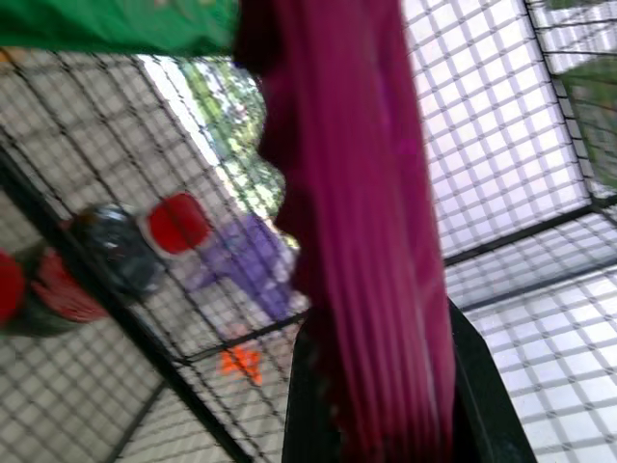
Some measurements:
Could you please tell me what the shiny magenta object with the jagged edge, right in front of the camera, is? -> It is a plastic or foil packet with a crimped, zigzag edge.
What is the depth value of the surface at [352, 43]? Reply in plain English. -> Close to 4.4 centimeters.
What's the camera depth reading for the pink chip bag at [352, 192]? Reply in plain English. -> Depth: 4.5 centimeters.
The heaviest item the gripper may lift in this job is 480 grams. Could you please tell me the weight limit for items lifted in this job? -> 480 grams
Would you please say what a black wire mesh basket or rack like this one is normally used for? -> Holding and storing items
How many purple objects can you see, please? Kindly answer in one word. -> One
